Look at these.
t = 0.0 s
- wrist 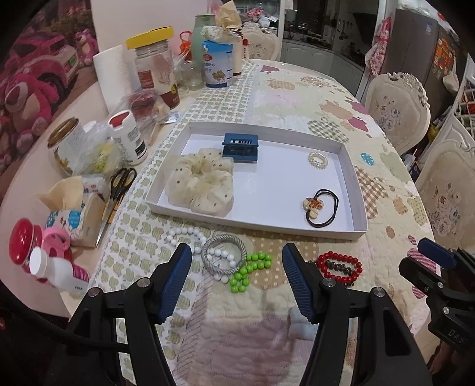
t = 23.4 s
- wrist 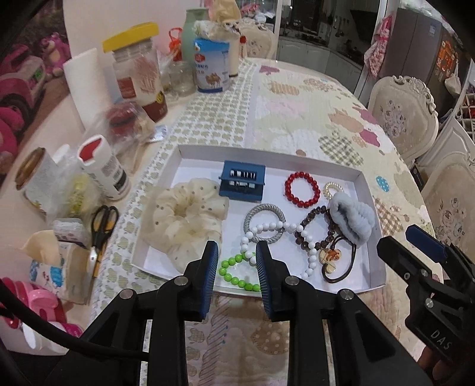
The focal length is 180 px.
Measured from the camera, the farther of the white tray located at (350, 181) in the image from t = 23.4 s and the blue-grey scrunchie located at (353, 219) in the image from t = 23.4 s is the white tray.
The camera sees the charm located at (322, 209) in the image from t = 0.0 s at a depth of 0.275 metres.
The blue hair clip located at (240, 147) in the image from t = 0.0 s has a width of 0.062 metres.
